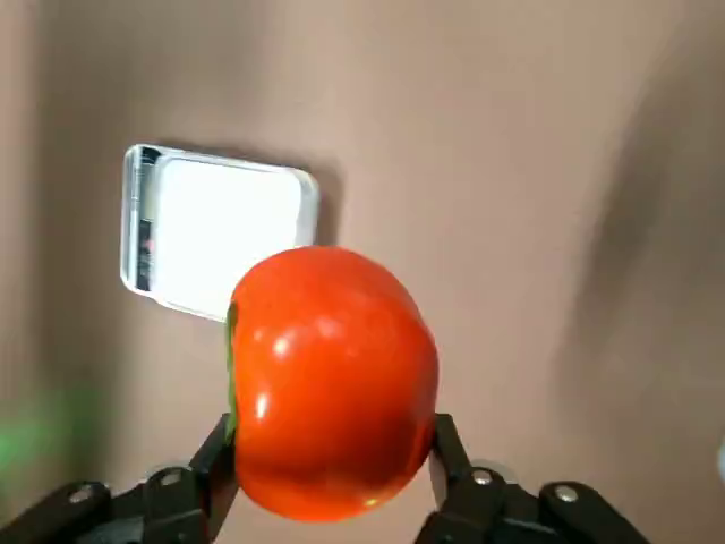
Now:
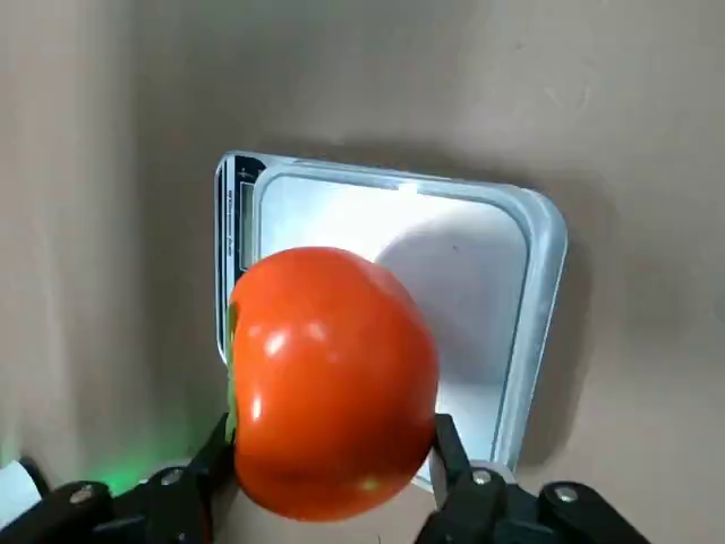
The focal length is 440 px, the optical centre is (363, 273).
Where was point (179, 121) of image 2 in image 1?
[94, 123]
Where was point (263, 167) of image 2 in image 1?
[159, 154]
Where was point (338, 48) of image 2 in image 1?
[208, 91]
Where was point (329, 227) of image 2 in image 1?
[201, 188]
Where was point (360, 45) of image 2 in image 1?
[221, 92]
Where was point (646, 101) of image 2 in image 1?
[349, 134]
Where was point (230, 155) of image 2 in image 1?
[136, 146]
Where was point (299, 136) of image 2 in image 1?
[183, 139]
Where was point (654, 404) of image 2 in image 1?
hidden
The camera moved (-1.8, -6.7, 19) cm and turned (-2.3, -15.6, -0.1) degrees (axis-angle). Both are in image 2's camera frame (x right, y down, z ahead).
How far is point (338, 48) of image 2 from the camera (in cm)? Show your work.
Match in image 1: (208, 91)
Lens distortion: small
Corrected for the turn = (208, 91) rotated by (2.3, 15.6, 0.1) degrees = (333, 81)
Parallax in y = 81 − 48 = 33 px
Pixels from centre = 81 − 273 = -192 px
Depth = (focal length × move down − pixels from centre × move ahead) / parallax = (440 × (-6.7) − (-192) × 19) / 33 = (-2948 − (-3648)) / 33 = 700 / 33 = 21.2 cm
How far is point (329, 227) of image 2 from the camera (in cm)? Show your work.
Match in image 1: (201, 188)
Lens distortion: small
Corrected for the turn = (201, 188) rotated by (2.3, 15.6, 0.1) degrees = (327, 175)
Parallax in y = 175 − 227 = -52 px
Pixels from centre = 175 − 273 = -98 px
Depth = (focal length × move down − pixels from centre × move ahead) / parallax = (440 × (-6.7) − (-98) × 19) / (-52) = (-2948 − (-1862)) / (-52) = -1086 / (-52) = 20.9 cm
